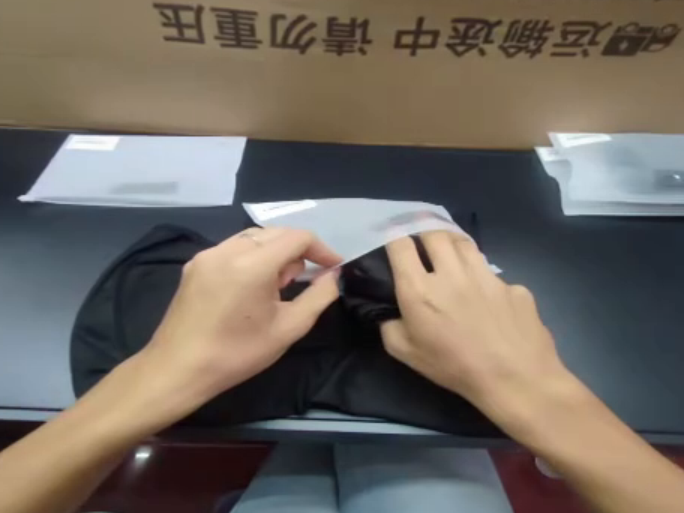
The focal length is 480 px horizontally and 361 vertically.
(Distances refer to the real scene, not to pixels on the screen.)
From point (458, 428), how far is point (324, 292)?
15.5 cm

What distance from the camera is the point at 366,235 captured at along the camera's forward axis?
1.101ft

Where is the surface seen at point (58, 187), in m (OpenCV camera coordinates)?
(-0.276, -0.089, 0.459)

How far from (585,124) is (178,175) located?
1.512 ft

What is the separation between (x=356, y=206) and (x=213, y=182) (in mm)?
178

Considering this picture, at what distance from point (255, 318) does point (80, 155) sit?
38.0 cm

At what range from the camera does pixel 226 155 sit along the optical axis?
1.662ft

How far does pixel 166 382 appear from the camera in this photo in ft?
0.84

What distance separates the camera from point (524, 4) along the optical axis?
38.3 cm

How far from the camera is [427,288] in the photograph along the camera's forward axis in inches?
11.67

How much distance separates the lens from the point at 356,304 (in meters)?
0.32

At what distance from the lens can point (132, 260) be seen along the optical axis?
403 millimetres

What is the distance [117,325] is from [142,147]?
26.8 cm

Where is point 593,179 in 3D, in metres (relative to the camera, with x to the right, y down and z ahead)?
(0.250, -0.102, 0.474)

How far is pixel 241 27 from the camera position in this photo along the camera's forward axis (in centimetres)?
39.5

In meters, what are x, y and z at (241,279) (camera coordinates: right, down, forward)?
(-0.053, 0.015, 0.252)

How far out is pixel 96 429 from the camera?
25.1 centimetres
